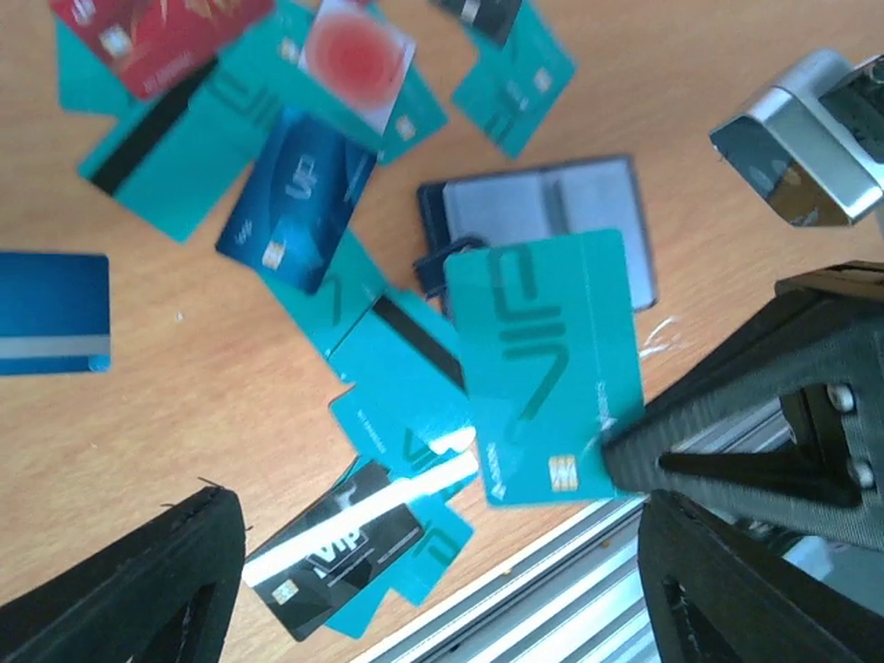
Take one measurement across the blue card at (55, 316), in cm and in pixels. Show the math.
True span ≈ 5.2 cm
Edges: (55, 254), (55, 372)
Span in the image = 372 − 254 = 118 px
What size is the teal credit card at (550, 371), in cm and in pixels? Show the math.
True span ≈ 8.3 cm
Edges: (532, 243), (569, 501)
Span in the image = √((569 − 532)² + (501 − 243)²) = 261 px
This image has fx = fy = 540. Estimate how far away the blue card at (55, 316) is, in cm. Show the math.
Distance = focal length × true span / span in the image = 540 × 5.2 / 118 = 23.8 cm
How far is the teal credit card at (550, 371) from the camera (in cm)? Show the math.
Distance = focal length × true span / span in the image = 540 × 8.3 / 261 = 17.2 cm
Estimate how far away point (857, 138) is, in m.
0.13
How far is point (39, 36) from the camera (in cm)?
23.5
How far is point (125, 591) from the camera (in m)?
0.06
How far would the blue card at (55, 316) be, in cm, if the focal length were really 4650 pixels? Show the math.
Distance = focal length × true span / span in the image = 4650 × 5.2 / 118 = 204.9 cm
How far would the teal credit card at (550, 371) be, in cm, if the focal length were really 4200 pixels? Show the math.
Distance = focal length × true span / span in the image = 4200 × 8.3 / 261 = 133.6 cm
